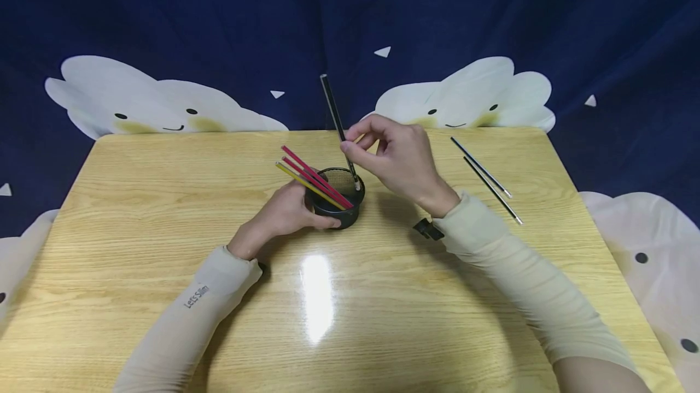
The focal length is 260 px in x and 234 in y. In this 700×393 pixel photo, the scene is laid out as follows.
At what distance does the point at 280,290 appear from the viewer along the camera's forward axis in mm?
423

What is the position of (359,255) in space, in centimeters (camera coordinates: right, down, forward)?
(2.1, 11.4, 45.1)

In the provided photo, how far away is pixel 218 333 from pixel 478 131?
0.661 m

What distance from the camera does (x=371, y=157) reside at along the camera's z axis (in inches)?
11.59

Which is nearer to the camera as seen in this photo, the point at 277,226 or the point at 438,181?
the point at 438,181

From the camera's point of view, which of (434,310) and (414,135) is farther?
(434,310)

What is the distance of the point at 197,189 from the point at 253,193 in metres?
0.106

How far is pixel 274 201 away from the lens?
0.392m

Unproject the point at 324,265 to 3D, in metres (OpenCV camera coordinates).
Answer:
(-0.037, 0.131, 0.441)

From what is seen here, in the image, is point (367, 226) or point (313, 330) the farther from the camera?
point (367, 226)

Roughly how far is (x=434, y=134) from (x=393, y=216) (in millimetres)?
241

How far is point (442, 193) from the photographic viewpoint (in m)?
0.295

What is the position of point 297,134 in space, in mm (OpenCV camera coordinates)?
(-111, -152, 583)

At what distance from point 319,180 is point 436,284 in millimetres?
271

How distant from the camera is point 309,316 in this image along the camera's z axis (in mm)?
405

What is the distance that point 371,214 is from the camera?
1.615 feet

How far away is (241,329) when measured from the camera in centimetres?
39.5

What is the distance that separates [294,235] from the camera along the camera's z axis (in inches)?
18.44

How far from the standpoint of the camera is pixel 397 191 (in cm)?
29.7

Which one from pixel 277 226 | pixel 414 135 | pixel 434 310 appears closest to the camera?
pixel 414 135

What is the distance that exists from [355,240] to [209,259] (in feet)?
0.758

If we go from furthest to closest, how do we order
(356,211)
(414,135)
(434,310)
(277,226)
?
1. (356,211)
2. (434,310)
3. (277,226)
4. (414,135)

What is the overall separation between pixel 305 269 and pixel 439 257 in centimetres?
23.1
